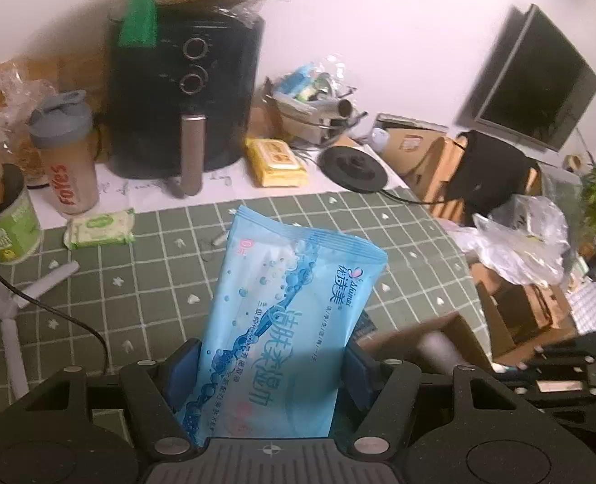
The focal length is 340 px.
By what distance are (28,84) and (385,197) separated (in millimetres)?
777

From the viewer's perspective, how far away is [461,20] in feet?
2.738

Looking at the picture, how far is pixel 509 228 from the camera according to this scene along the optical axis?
0.696m

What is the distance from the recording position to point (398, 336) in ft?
0.891

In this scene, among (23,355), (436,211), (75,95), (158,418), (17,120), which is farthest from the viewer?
(436,211)

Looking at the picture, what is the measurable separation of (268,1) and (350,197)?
1.734ft

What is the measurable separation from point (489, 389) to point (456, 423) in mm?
24

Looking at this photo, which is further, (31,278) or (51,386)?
(31,278)

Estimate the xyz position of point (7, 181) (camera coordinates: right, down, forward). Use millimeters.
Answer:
(-372, -90, 312)

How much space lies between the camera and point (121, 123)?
442 millimetres

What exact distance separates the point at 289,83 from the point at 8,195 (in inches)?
19.72

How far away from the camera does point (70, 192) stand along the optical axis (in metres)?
0.399

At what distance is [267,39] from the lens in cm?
74.8

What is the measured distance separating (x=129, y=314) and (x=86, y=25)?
65.3 centimetres

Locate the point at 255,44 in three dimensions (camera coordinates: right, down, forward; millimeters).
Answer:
(-57, -297, 437)

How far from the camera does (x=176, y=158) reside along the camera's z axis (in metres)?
0.509

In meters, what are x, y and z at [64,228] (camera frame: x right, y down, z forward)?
(-0.355, -0.028, 0.426)

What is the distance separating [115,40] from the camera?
34.8 centimetres

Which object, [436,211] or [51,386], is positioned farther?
[436,211]

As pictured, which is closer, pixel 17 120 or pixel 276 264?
pixel 276 264

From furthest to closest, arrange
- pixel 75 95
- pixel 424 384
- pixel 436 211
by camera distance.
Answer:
pixel 436 211, pixel 75 95, pixel 424 384

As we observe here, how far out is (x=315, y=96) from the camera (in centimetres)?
60.6

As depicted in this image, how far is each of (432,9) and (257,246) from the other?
3.467 ft
